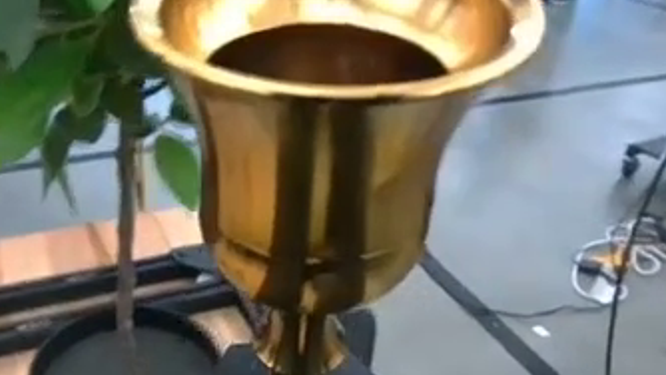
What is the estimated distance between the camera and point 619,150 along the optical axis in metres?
3.05

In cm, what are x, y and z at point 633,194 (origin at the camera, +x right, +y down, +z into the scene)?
(111.1, 3.9, 270.2)

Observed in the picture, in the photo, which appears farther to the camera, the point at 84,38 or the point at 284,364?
the point at 84,38

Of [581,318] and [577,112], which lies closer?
[581,318]

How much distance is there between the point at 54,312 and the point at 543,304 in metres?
1.76

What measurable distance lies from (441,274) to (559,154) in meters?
1.12

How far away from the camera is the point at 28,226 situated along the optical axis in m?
2.10

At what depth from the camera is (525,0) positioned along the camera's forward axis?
0.08 m

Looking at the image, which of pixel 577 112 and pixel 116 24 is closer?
pixel 116 24

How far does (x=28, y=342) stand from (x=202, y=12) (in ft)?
1.64

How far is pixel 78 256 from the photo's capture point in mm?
621

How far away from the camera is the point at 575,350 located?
6.165 feet

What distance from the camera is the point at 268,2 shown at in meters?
0.09

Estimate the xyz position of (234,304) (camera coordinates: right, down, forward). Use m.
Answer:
(-0.090, 0.106, 0.578)

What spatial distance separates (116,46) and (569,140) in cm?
310.6

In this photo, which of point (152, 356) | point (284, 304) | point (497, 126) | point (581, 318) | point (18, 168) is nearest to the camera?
point (284, 304)

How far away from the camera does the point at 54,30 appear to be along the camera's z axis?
0.590 ft

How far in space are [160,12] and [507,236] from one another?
2380mm

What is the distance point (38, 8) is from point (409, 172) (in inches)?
5.43

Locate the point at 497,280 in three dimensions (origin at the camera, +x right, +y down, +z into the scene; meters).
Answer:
(0.502, 0.296, 2.135)

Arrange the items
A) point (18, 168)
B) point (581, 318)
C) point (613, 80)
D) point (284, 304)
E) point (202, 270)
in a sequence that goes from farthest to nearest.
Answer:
point (613, 80)
point (18, 168)
point (581, 318)
point (202, 270)
point (284, 304)

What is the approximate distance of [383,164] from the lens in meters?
0.07

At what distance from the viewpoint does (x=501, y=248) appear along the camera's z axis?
230.1cm
